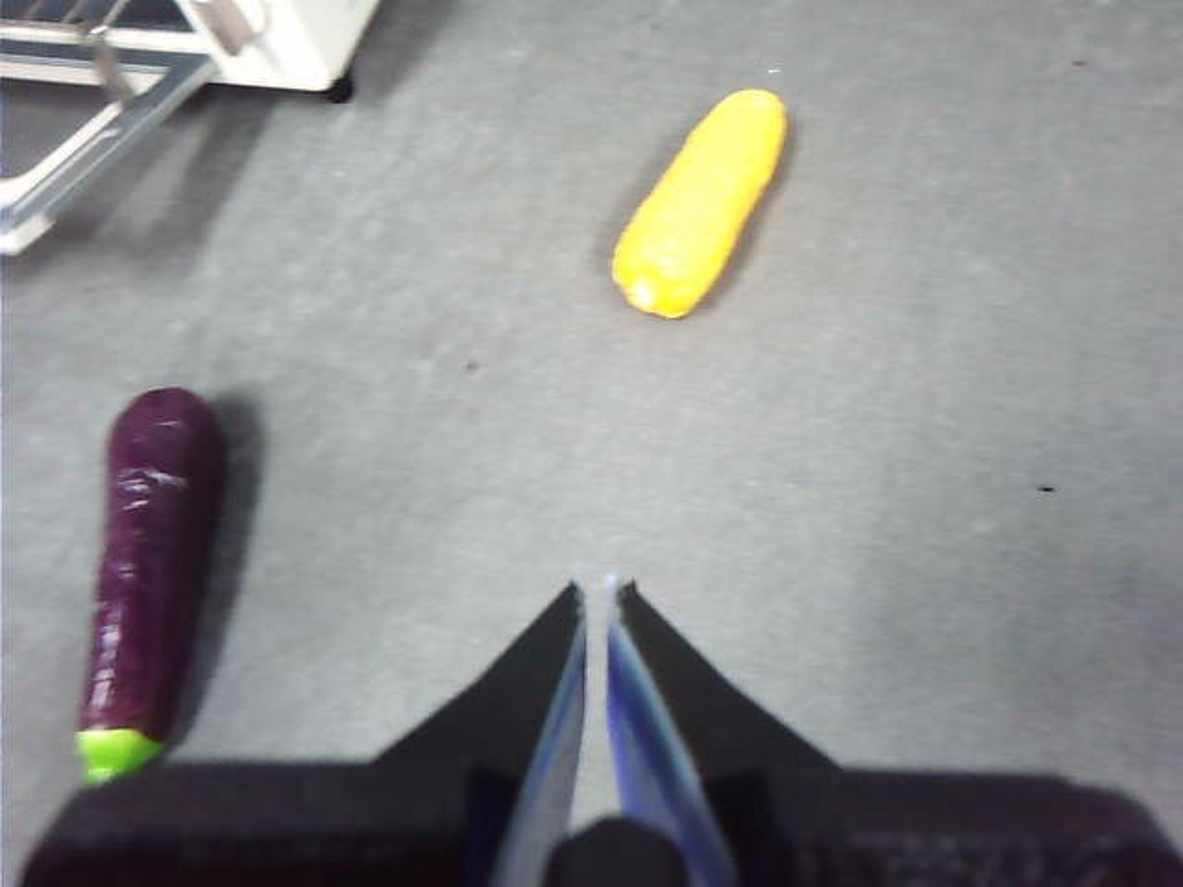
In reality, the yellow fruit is 41 millimeters wide.
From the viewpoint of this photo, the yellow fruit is 352 millimeters away.
